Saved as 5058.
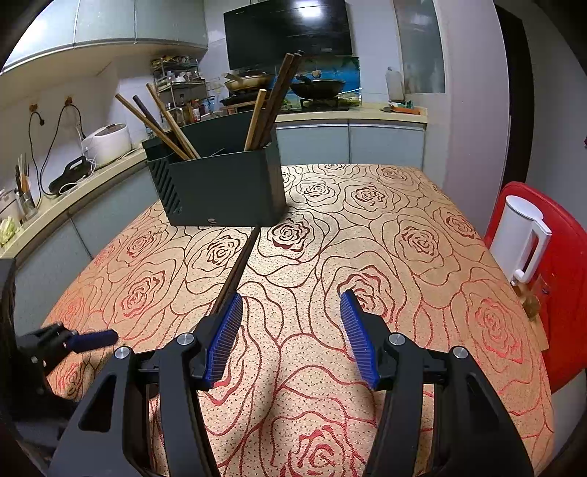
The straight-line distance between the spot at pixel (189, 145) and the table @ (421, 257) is 36 centimetres.
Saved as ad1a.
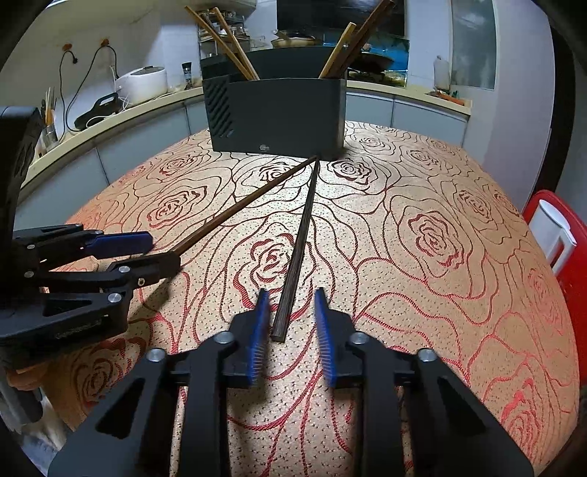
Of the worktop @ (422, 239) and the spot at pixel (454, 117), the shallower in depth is the worktop @ (422, 239).
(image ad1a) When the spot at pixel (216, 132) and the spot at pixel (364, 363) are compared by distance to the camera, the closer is the spot at pixel (364, 363).
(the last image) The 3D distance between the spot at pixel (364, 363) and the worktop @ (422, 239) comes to 15 centimetres.
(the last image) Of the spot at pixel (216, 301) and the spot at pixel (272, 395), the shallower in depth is the spot at pixel (272, 395).
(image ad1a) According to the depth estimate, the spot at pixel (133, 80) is 68 centimetres from the camera.
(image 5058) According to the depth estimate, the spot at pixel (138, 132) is 100 centimetres from the camera.
